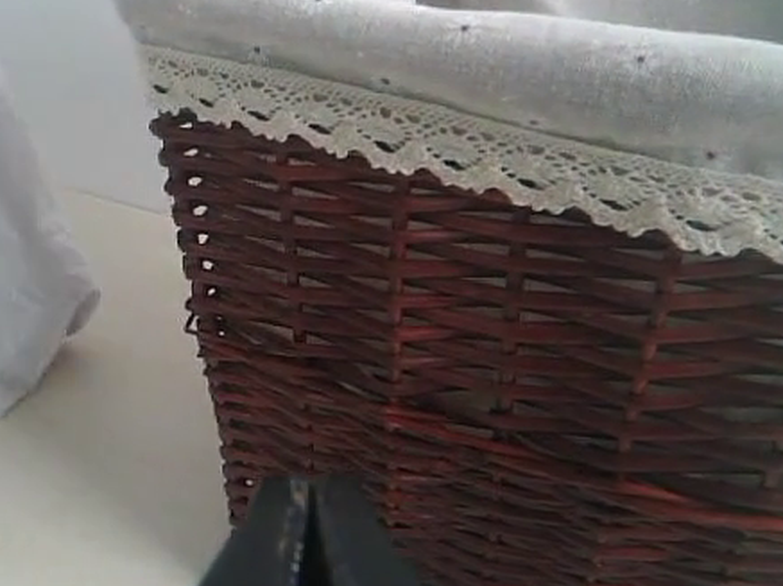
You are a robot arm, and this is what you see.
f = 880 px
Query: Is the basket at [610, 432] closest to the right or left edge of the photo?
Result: Right
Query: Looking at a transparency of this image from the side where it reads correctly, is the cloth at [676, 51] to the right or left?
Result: Right
